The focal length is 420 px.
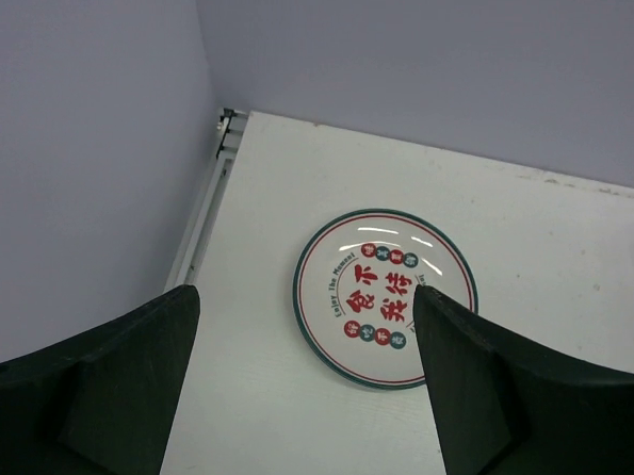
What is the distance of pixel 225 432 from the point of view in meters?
0.393

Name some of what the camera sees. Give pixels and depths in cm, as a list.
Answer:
- red-lettered plate (386, 298): 45.2 cm
- table (573, 309): 47.3 cm

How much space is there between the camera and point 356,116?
54.1cm

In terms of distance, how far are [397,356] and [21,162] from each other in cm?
35.6

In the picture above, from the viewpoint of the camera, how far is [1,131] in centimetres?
23.2

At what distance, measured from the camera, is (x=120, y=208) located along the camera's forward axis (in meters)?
0.370

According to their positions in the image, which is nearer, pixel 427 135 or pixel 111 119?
pixel 111 119

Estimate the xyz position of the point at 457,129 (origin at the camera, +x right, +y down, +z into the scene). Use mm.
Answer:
(178, -137, 528)

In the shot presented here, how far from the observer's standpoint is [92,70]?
29.9 centimetres

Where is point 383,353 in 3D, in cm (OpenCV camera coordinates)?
(6.8, 11.9, 42.6)

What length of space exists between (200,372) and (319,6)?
15.27 inches

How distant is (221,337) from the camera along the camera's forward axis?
0.433 m

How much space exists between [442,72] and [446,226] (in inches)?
6.93

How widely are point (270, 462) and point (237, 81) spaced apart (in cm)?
43.7

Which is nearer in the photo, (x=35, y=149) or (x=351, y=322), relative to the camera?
(x=35, y=149)

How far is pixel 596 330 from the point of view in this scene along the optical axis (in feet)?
1.520

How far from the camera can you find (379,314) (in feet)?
1.457

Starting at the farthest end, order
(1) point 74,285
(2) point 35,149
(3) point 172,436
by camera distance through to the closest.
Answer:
1. (3) point 172,436
2. (1) point 74,285
3. (2) point 35,149
